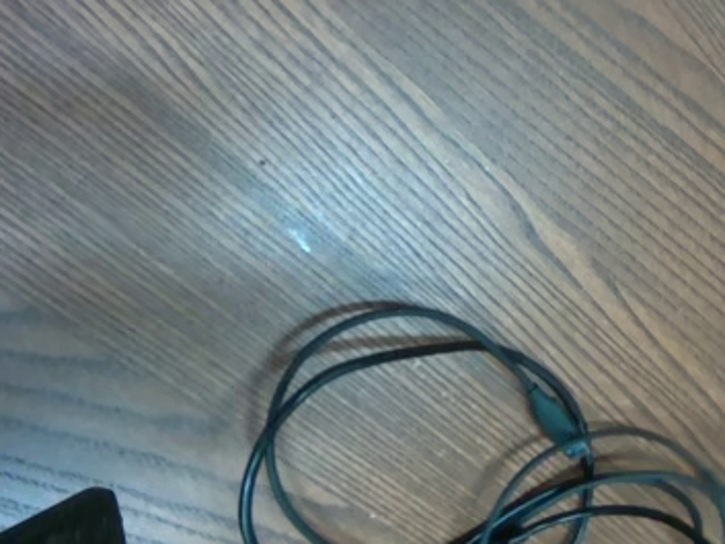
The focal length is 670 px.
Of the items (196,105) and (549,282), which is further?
(549,282)

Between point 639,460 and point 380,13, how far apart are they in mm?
259

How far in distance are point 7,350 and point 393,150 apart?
168 mm

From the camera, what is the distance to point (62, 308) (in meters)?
0.271

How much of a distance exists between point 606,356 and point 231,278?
0.188 m

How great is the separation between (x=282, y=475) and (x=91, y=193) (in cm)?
13.7

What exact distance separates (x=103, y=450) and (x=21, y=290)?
69 millimetres

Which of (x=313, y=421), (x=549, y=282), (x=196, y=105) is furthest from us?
(x=549, y=282)

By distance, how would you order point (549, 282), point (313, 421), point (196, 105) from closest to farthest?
point (196, 105), point (313, 421), point (549, 282)

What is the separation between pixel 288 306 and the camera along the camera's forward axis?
0.950 ft

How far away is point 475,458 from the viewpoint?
31.7cm

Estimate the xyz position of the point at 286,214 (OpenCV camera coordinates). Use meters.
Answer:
(-0.030, -0.024, 0.286)

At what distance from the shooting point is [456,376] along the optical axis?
1.019 ft

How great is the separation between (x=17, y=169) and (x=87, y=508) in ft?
0.669

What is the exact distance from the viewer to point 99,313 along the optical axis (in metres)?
0.274

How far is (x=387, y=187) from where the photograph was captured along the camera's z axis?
0.965 feet

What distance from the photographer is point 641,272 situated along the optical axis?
0.329m

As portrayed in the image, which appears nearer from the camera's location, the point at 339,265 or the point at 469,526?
the point at 339,265

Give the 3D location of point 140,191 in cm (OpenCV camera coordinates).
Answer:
(-8.3, -3.0, 27.3)

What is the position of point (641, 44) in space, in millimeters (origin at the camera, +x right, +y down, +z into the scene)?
(138, -113, 317)

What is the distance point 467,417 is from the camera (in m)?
0.314

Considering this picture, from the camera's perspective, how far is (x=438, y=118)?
0.297m

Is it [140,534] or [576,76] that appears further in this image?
[576,76]
